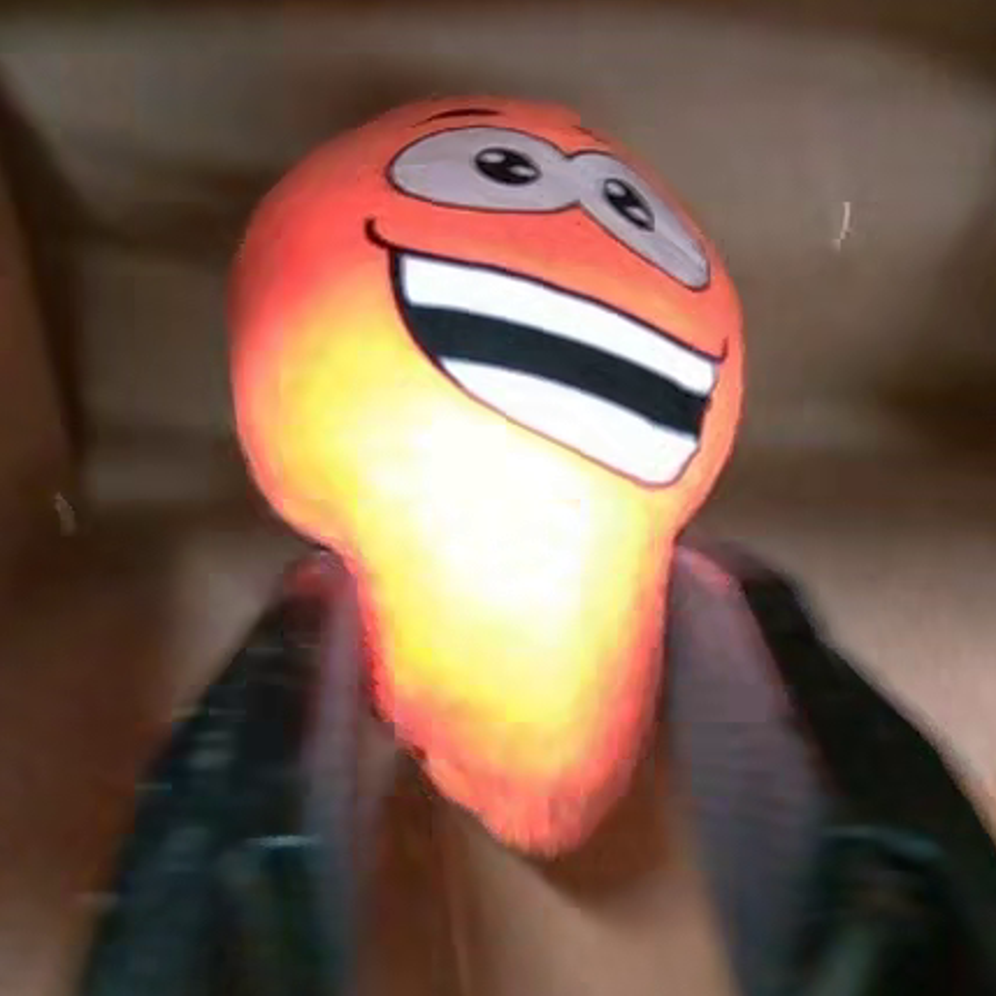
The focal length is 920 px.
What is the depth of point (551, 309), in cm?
8.7
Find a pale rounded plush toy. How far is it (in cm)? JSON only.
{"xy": [486, 323], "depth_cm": 8.6}
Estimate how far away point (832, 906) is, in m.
0.065
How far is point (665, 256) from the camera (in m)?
0.106
